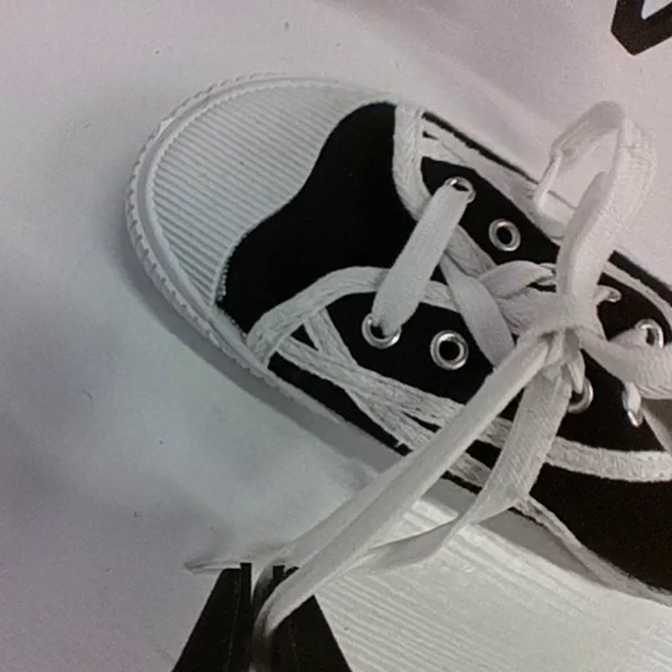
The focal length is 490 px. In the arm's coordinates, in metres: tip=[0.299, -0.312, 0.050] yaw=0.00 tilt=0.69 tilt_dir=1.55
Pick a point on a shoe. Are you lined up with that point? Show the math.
Shoe: pixel (411, 283)
Where the gripper would land if it went straight down: (265, 543)
Gap right in the image ≈ 0.032 m
Gap up in the image ≈ 0.064 m
Image right, in the arm's axes = (cos(yaw), sin(yaw)) = (cos(0.00), sin(0.00)) = (1.000, 0.000)
Image up, in the arm's axes = (-sin(yaw), cos(yaw)) = (0.000, 1.000)
Move = gap right × image right + gap up × image up = 0.032 × (1.000, 0.000) + 0.064 × (0.000, 1.000) = (0.032, 0.064) m
New position = tip + move = (0.299, -0.312) + (0.032, 0.064) = (0.331, -0.248) m
Length of the move = √(0.032² + 0.064²) = 0.072 m
Lined up (within 0.02 m)? 0.072 ≥ 0.02, so no
